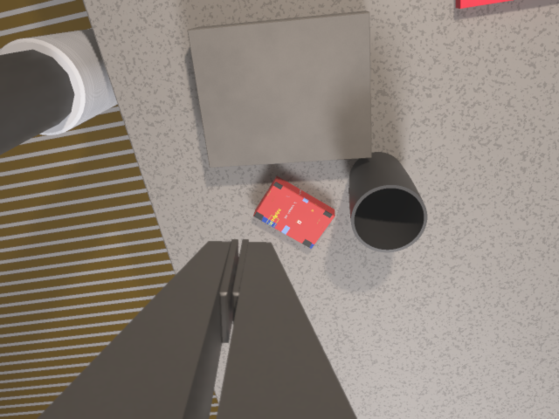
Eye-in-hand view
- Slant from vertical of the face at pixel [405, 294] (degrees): 90
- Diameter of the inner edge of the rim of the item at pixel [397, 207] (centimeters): 6
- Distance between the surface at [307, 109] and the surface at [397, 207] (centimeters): 13
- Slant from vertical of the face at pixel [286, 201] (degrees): 90
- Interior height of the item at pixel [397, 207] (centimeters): 9
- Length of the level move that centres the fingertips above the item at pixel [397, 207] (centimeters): 13
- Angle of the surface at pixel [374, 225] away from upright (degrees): 2
